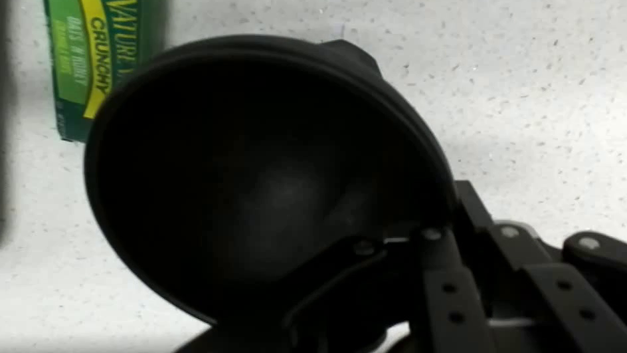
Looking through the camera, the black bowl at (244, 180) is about 192 mm away.
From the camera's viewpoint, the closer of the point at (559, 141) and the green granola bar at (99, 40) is the green granola bar at (99, 40).
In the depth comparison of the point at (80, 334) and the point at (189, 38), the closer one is the point at (189, 38).
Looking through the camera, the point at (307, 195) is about 199 mm away.
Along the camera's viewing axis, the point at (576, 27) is 205 mm out.
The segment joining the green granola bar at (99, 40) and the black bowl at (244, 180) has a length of 85 mm.
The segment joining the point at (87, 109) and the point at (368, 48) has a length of 131 mm.
